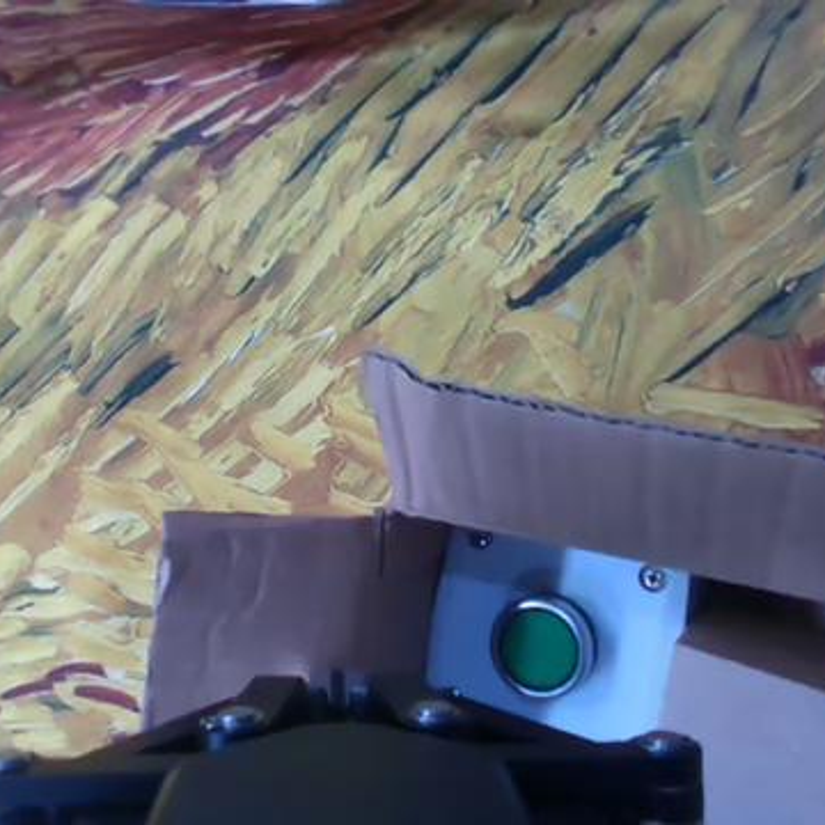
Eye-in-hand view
How wide does the green button measure? Use inches.
0.9 in.
Estimate how far from the lens the green button is. Use inches.
11.9 in.
